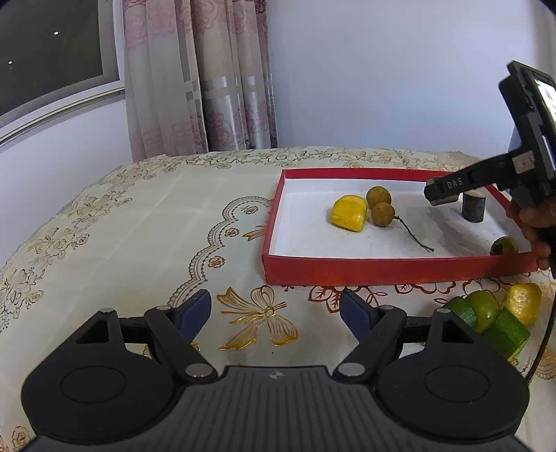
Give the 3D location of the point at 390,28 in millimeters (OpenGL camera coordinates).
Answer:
(464, 824, -737)

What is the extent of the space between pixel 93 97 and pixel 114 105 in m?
0.096

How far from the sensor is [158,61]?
0.603 metres

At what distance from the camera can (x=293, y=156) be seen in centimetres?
49.1

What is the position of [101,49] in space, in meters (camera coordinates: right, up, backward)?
(-0.608, 0.632, -0.578)

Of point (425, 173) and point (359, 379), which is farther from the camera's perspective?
point (425, 173)

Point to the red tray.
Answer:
(382, 267)

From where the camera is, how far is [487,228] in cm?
25.5

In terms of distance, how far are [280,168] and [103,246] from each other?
0.309 metres

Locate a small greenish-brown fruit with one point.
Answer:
(504, 246)

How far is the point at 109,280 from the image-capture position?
0.788ft

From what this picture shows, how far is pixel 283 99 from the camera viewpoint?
1.147m

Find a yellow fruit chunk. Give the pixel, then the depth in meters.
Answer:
(348, 213), 0.270 meters

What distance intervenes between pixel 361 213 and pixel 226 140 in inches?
27.43

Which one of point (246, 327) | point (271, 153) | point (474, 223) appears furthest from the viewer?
point (271, 153)

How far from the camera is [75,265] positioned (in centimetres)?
26.1

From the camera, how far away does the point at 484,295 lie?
0.487 ft

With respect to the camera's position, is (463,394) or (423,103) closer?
(463,394)

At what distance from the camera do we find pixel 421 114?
2.899ft

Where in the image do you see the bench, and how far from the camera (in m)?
[138, 226], 0.328 m

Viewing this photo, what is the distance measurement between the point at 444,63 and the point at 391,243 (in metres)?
0.984
